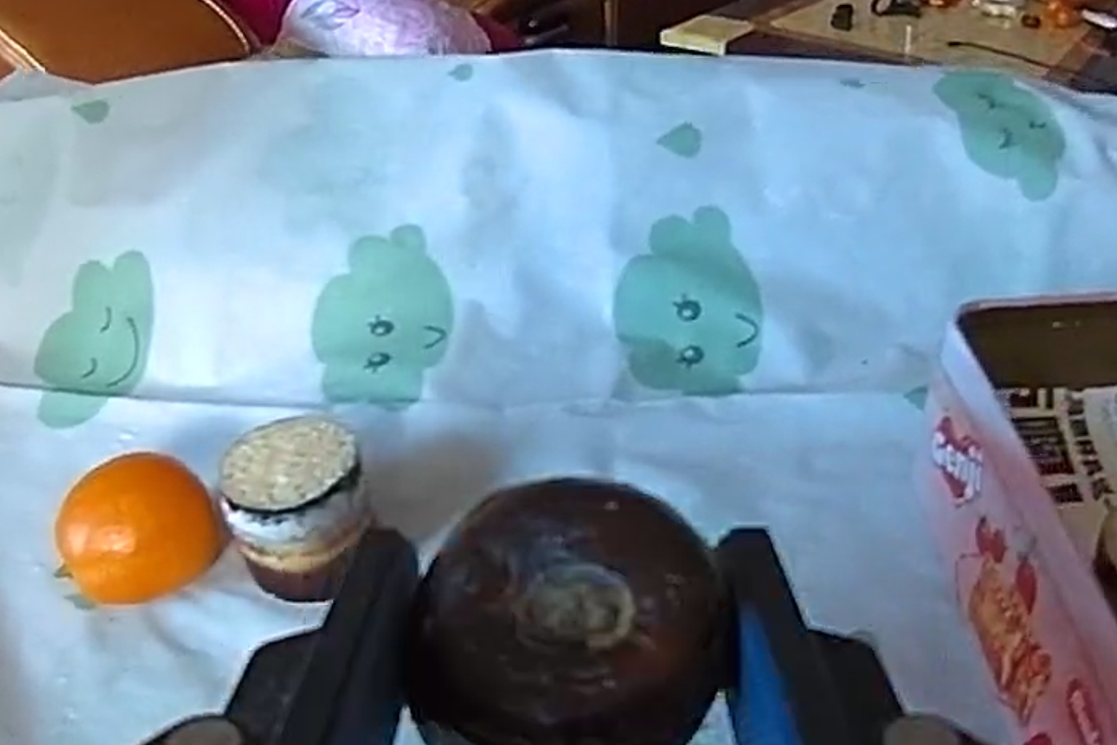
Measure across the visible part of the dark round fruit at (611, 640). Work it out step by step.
Actual span ≈ 3.5 cm
Endpoints: (414, 622), (728, 651)
Apparent span = sqrt((728 - 414)^2 + (651 - 622)^2) = 315 px
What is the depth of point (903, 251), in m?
0.29
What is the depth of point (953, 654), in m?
0.19
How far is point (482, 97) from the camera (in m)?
0.32
